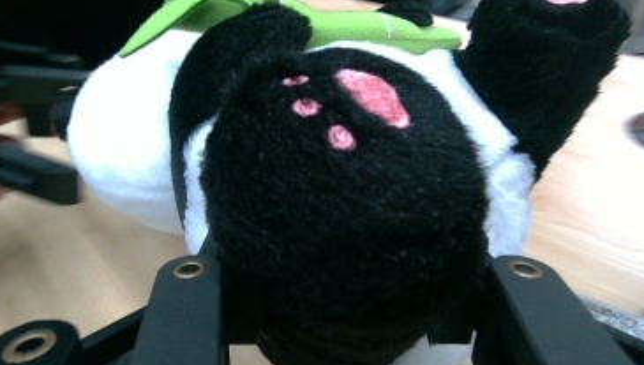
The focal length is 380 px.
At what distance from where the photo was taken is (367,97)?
6.3 centimetres

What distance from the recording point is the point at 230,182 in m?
0.065

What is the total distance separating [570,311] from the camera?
0.063 meters

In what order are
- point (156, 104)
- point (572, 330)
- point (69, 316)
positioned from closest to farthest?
1. point (572, 330)
2. point (156, 104)
3. point (69, 316)

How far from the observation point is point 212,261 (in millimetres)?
75

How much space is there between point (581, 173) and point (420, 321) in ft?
0.830

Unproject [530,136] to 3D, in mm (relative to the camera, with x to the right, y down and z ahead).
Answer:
(63, -14, 120)

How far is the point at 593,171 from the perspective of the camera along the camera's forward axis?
0.263 m

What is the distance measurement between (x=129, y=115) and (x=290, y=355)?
111 mm

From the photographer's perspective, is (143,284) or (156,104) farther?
(143,284)

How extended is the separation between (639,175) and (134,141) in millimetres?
298

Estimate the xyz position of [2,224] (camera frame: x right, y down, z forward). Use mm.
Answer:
(-278, 37, 317)

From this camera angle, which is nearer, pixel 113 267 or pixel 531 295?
pixel 531 295

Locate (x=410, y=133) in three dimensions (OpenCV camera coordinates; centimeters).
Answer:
(1.4, -0.8, 6.1)

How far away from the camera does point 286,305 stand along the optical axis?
0.214ft

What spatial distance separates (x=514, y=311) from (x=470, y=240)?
0.046ft

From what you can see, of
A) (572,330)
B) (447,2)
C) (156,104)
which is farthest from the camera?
(447,2)

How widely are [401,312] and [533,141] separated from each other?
0.084m

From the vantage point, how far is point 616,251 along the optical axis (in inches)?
8.85

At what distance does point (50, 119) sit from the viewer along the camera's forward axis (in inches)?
9.35

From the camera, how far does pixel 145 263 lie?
0.877 feet
